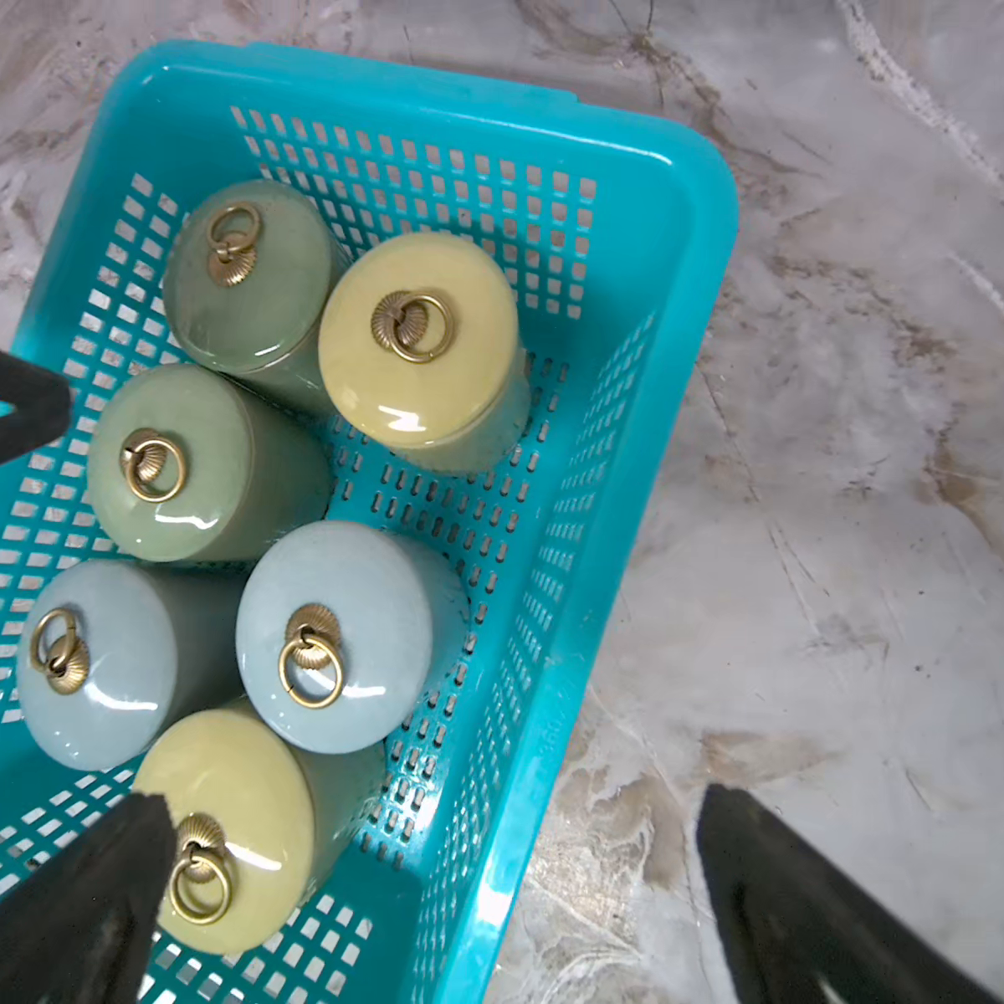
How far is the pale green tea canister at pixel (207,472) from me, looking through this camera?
about 22.6 cm
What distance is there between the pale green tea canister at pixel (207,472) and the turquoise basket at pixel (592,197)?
about 17.8 cm
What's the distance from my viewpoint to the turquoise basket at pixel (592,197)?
about 20.9 cm
